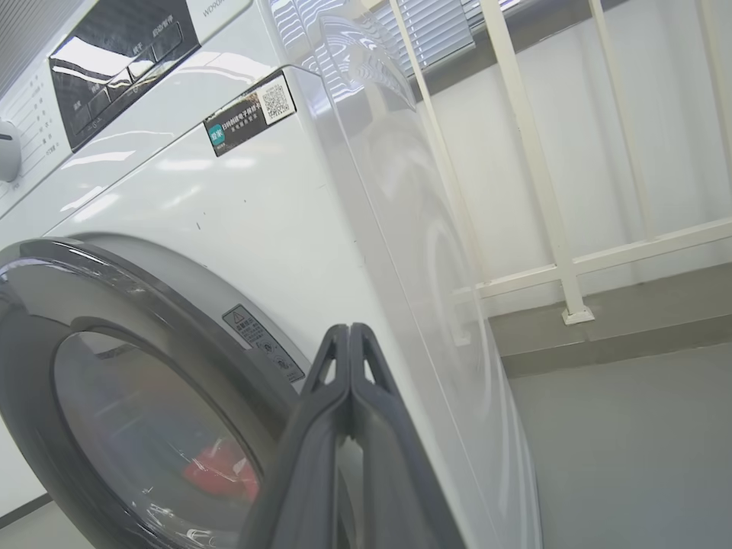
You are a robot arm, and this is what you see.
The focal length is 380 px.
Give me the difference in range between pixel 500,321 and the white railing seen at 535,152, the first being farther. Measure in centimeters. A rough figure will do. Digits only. 26
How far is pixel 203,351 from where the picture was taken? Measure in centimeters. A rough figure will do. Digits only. 24
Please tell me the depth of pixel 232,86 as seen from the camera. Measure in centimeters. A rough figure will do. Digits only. 22
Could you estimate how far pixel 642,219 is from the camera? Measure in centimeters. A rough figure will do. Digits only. 93
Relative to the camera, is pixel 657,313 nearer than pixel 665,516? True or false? False.
